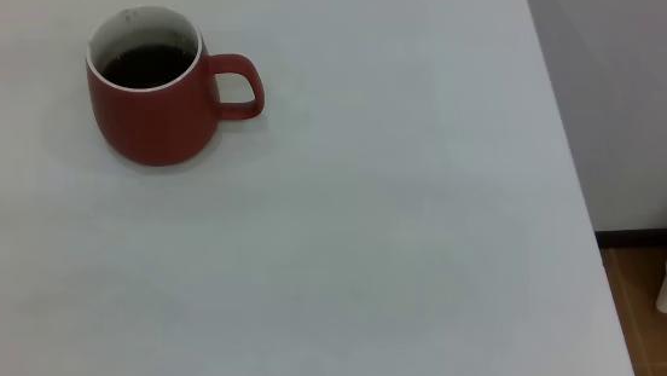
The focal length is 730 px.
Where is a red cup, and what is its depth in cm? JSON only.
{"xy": [151, 93], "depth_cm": 49.9}
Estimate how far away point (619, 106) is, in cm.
107.0
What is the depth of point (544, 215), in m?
0.555
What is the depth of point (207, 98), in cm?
54.0
